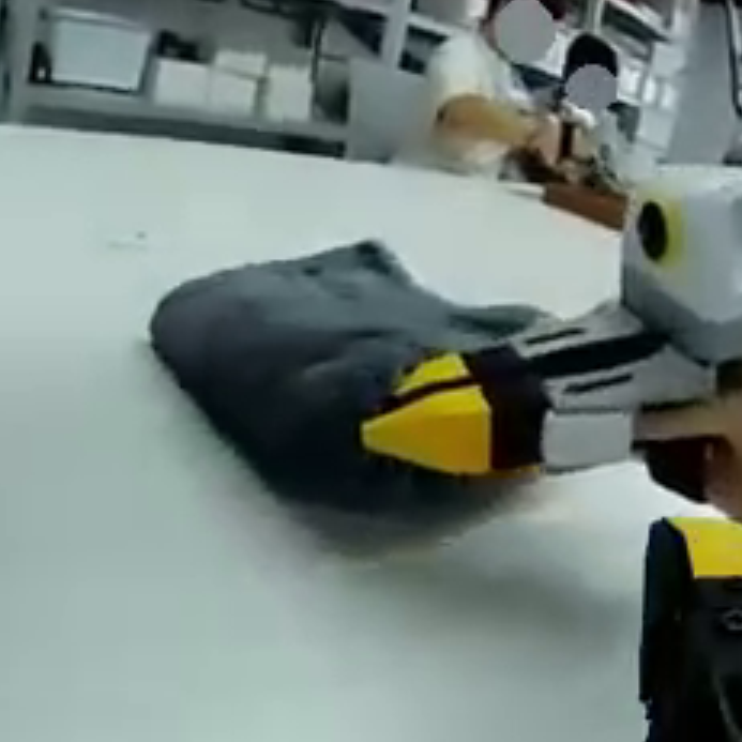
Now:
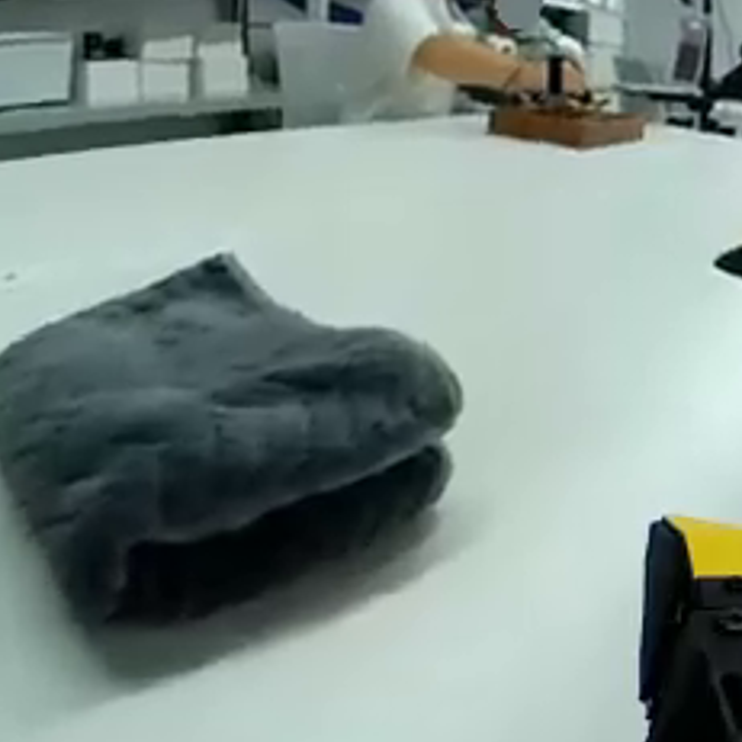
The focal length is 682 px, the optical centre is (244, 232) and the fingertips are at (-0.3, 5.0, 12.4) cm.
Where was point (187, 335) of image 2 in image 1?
[362, 295]
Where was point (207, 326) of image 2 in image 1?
[375, 291]
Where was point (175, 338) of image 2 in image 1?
[353, 295]
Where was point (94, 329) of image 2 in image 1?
[275, 278]
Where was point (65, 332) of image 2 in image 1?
[249, 277]
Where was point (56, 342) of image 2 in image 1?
[243, 282]
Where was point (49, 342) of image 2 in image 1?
[236, 282]
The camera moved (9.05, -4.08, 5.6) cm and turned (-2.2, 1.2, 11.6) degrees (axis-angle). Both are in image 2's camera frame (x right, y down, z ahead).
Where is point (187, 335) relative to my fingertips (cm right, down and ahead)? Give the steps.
In image 1: (362, 295)
Lens distortion: small
With the camera's turn undone = (362, 295) rotated by (2.2, -1.2, -11.6) degrees = (355, 245)
Disparity in x = 355 - 187 = 168 px
Pixels from centre = 355 - 244 = 111 px
Depth = (focal length × move right - pixels from centre × move ahead) / disparity = (682 × 9.05 - 111 × 5.6) / 168 = (6172.1 - 621.6) / 168 = 5550.5 / 168 = 33.0 cm
Right of the camera = (x - centre x) × depth / focal length = (187 - 244) × 33.0 / 682 = -2.8 cm
Down from the camera = (y - centre y) × depth / focal length = (335 - 232) × 33.0 / 682 = 5.0 cm
From the fingertips = (right, down, depth) - fingertips = (-2.8, 5.0, 33.0) - (-0.3, 5.0, 12.4) = (-2.5, 0.0, 20.6) cm
If I closed now, would that point be between the fingertips? no
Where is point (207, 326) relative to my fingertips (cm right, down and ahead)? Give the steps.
In image 1: (375, 291)
Lens distortion: small
With the camera's turn undone = (375, 291) rotated by (2.2, -1.2, -11.6) degrees = (367, 239)
Disparity in x = 367 - 207 = 160 px
Pixels from centre = 367 - 244 = 123 px
Depth = (focal length × move right - pixels from centre × move ahead) / disparity = (682 × 9.05 - 123 × 5.6) / 160 = (6172.1 - 688.8) / 160 = 5483.3 / 160 = 34.3 cm
Right of the camera = (x - centre x) × depth / focal length = (207 - 244) × 34.3 / 682 = -1.9 cm
Down from the camera = (y - centre y) × depth / focal length = (326 - 232) × 34.3 / 682 = 4.7 cm
From the fingertips = (right, down, depth) - fingertips = (-1.9, 4.7, 34.3) - (-0.3, 5.0, 12.4) = (-1.6, -0.3, 21.9) cm
If I closed now, would that point be between the fingertips? no
